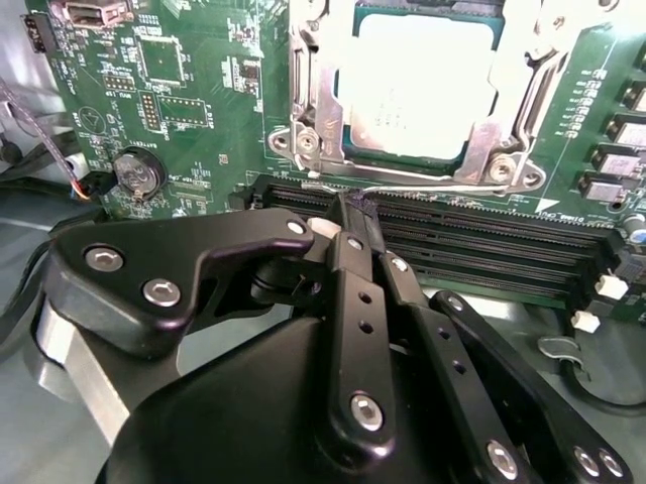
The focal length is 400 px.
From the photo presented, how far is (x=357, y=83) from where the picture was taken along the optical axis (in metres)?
0.13

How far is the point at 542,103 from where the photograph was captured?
0.12 meters

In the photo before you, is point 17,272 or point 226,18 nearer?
point 226,18

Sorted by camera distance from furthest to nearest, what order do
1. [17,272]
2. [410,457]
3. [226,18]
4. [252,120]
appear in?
[17,272] → [252,120] → [226,18] → [410,457]

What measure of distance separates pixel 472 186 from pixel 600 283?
0.06m

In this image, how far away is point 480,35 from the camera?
113mm

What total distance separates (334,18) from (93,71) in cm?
10.0

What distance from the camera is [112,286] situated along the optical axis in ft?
0.23

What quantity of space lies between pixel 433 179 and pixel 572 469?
3.86 inches

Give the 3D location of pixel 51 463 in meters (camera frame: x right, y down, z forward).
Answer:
(-0.086, 0.071, 0.126)

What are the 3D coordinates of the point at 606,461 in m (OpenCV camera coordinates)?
(0.057, 0.045, 0.080)

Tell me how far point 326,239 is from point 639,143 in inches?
3.99

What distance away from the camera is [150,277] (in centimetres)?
7.4

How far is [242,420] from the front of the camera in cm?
6.0

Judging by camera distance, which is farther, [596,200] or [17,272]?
[17,272]

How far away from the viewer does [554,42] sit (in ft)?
0.37

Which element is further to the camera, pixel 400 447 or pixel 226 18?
pixel 226 18

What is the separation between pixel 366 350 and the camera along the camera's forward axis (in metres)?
0.08

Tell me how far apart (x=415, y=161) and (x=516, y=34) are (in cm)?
4.9

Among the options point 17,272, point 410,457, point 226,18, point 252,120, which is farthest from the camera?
point 17,272

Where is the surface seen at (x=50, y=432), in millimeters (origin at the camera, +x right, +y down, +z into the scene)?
(-91, 65, 133)

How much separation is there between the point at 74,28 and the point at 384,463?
17.4cm

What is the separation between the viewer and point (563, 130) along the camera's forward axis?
0.427 ft
